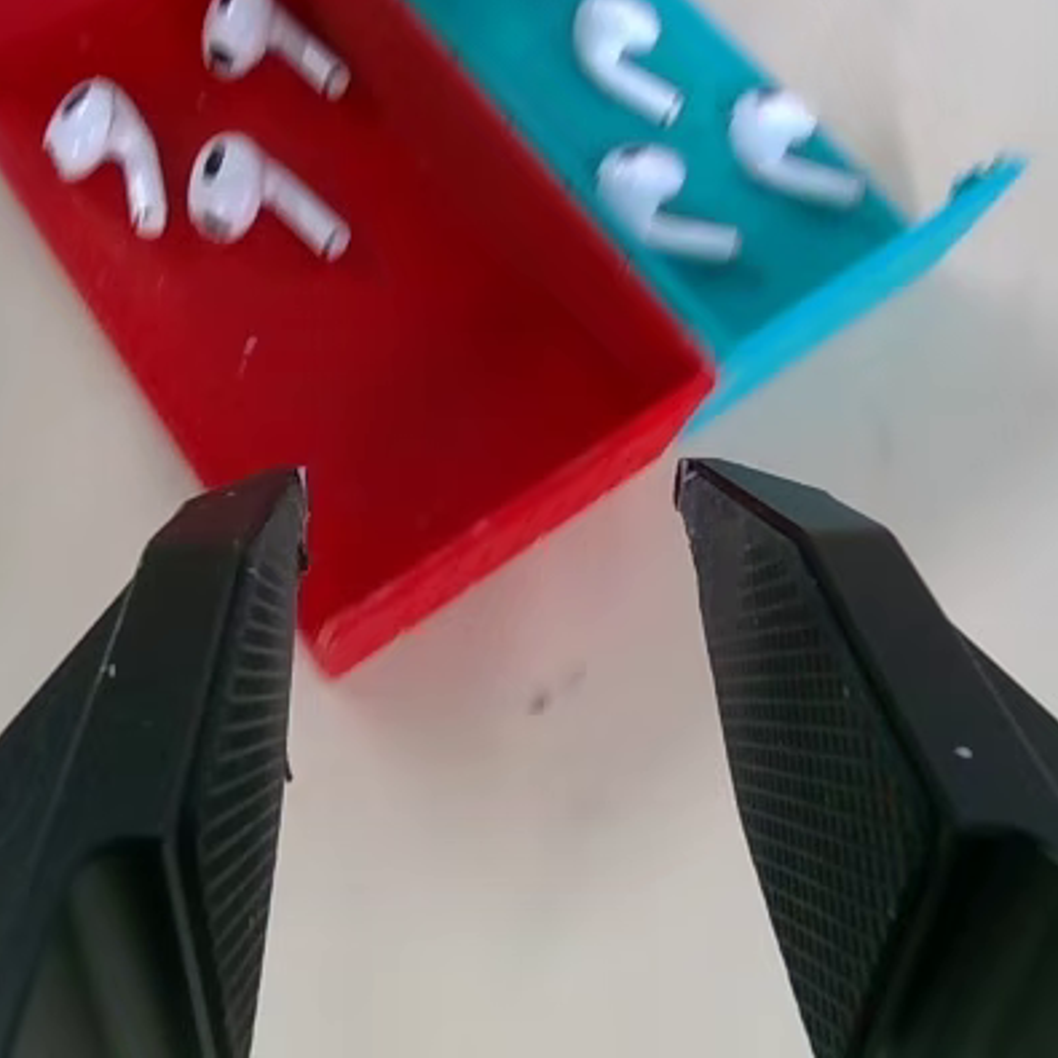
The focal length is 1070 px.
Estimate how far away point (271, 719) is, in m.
0.08
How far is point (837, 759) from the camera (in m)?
0.07
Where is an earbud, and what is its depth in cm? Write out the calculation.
Pixel: (97, 127)
Edge pixels: (62, 105), (168, 211)
Apparent size = √((168 - 62)² + (211 - 105)²) = 150 px
Real size ≈ 2.8 cm
Depth = focal length × real size / apparent size = 1070 × 2.8 / 150 = 20.0 cm
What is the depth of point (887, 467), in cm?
20.4
